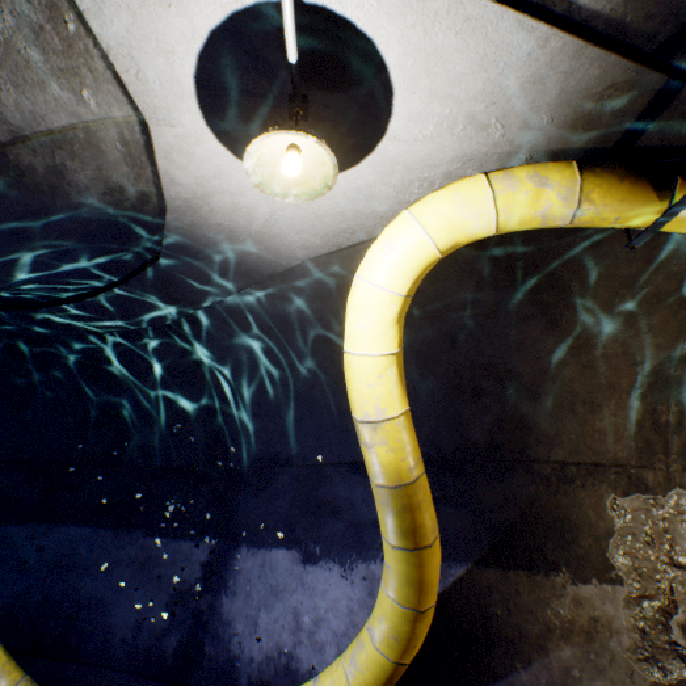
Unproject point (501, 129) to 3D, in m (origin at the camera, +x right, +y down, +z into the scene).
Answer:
(0.93, -1.26, 2.44)

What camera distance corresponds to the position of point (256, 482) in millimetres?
5695

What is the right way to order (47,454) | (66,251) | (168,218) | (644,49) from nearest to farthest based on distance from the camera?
(644,49)
(168,218)
(66,251)
(47,454)

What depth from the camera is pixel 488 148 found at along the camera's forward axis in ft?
8.43

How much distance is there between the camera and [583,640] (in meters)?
3.65

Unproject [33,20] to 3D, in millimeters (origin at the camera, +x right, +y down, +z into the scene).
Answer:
(-1529, -1595, 1907)

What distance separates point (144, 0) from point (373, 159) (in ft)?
4.76

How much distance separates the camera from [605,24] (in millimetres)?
1994

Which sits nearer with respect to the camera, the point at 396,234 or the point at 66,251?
the point at 396,234

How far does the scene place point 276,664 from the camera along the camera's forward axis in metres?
4.76

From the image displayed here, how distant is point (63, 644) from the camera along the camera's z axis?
19.4 ft

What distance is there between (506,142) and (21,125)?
9.46 ft

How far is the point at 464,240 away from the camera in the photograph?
2.74 meters

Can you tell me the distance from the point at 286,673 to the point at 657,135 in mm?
5734

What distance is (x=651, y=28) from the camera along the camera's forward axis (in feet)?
6.56

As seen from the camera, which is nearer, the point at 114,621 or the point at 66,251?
the point at 66,251

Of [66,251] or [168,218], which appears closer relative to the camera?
[168,218]

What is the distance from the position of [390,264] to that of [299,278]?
1603 millimetres

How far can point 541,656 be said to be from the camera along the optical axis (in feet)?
11.9

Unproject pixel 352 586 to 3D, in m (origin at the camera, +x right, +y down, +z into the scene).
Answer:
(0.08, 2.47, 4.44)

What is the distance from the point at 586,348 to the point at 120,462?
665 cm

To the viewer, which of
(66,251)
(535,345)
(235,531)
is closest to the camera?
(66,251)

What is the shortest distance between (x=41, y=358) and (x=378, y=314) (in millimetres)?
6082
